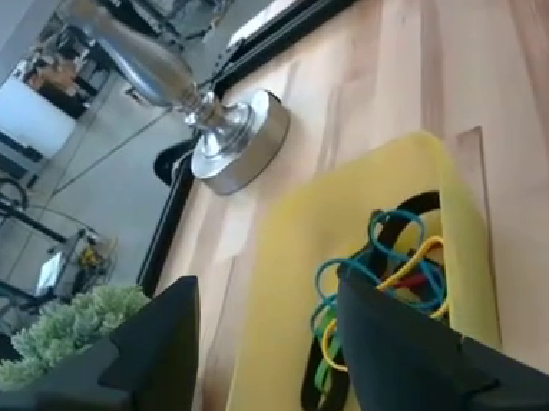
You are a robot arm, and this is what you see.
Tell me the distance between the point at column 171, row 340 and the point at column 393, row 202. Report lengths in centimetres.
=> 26.0 centimetres
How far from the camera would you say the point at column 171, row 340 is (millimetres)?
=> 72 millimetres
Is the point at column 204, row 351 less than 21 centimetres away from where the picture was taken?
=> Nope
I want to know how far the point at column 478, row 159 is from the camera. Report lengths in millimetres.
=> 315 millimetres
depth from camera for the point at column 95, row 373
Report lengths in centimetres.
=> 6.0 centimetres
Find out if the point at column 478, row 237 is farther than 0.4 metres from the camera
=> Nope
